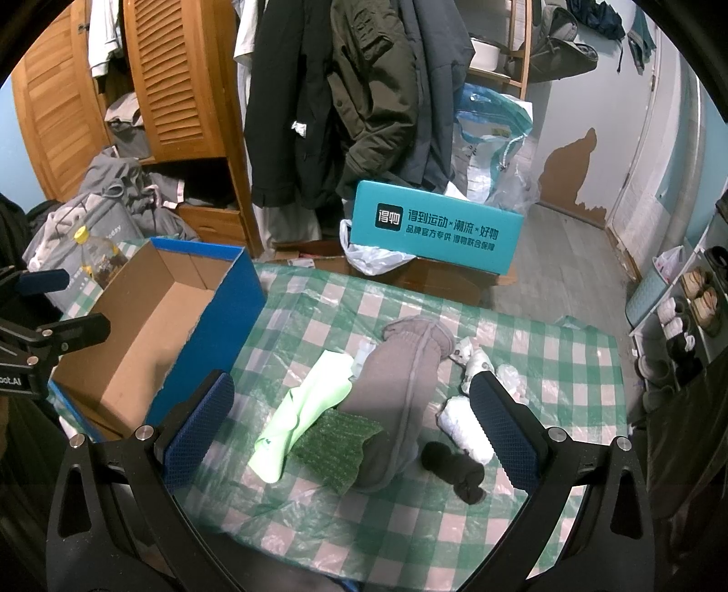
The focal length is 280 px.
> Estimate the camera's range to the spot at pixel (570, 411).
29.0cm
> What's the depth to the spot at pixel (416, 452)?
26.6cm
> Which object lies further away from the lens, the spot at pixel (560, 248) or the spot at pixel (316, 442)?
the spot at pixel (560, 248)
> Is the spot at pixel (264, 116) nearer than 40cm to the camera or not?
no
> How far away does the spot at pixel (349, 517) sit from the point where this was shot?
23.4cm
> What depth would a depth sensor at the camera report for the spot at pixel (237, 461)?
26.4cm
